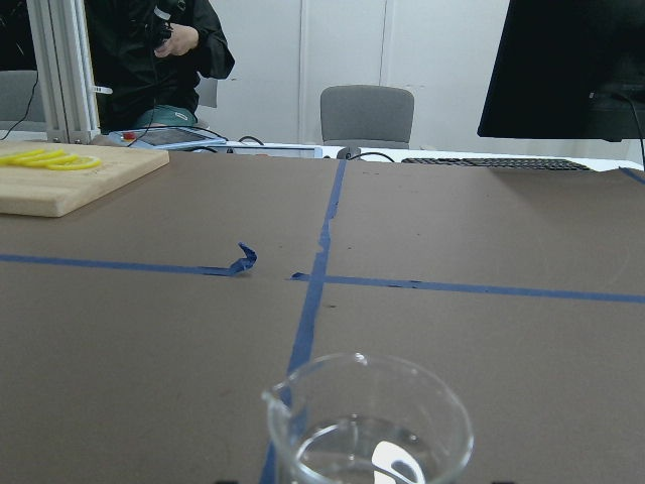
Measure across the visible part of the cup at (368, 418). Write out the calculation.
Actual span: about 8.8 cm
Edge pixels: (267, 418), (469, 418)
Span in the image = 469 - 267 = 202 px
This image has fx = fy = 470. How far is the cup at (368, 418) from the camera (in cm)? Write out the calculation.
Depth = focal length * actual span / span in the image = 470 * 8.8 / 202 = 20.5 cm
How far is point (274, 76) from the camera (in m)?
2.480
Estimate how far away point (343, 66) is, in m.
2.449
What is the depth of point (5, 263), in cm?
32.5
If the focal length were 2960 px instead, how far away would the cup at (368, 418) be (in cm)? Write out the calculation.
Depth = focal length * actual span / span in the image = 2960 * 8.8 / 202 = 129.0 cm
